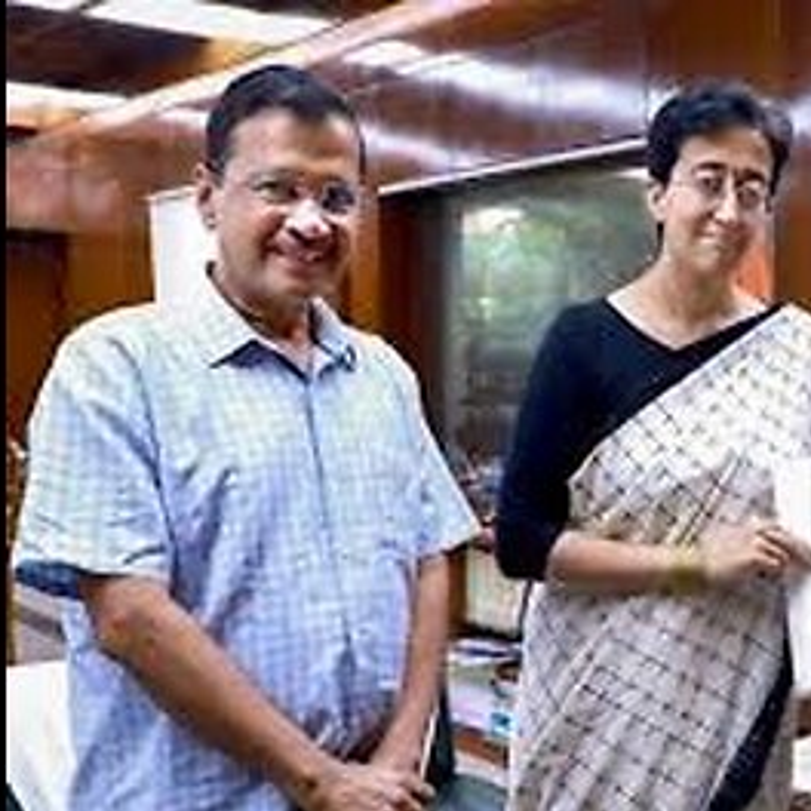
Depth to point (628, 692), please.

It's roughly 8.8 feet from the lens.

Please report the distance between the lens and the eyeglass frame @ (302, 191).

7.9 feet or so.

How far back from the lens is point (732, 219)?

8.6 feet, roughly.

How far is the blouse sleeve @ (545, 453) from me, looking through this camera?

The camera is 8.8 feet from the blouse sleeve @ (545, 453).

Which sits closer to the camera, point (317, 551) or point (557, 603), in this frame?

Point (317, 551) is nearer the lens.

